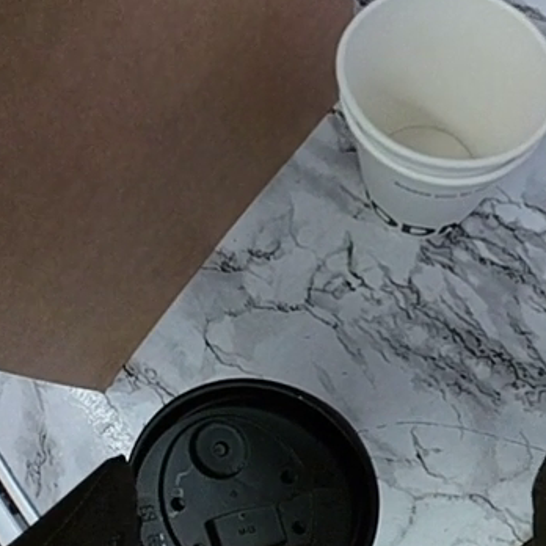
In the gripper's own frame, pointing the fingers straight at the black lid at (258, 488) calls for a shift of 2.4 cm to the left and 5.7 cm down.
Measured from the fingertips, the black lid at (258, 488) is 7.4 cm away.
